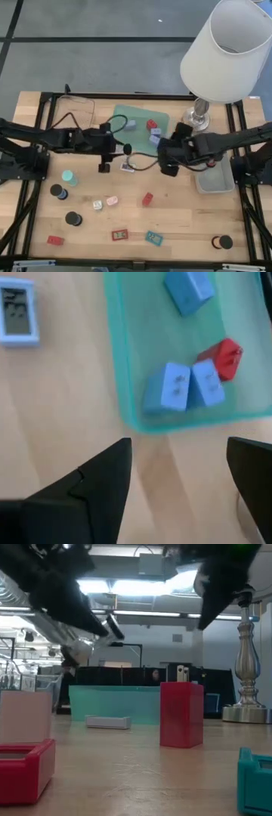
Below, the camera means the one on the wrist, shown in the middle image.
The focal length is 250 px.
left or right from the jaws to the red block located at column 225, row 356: right
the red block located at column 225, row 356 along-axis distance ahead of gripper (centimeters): 17.9
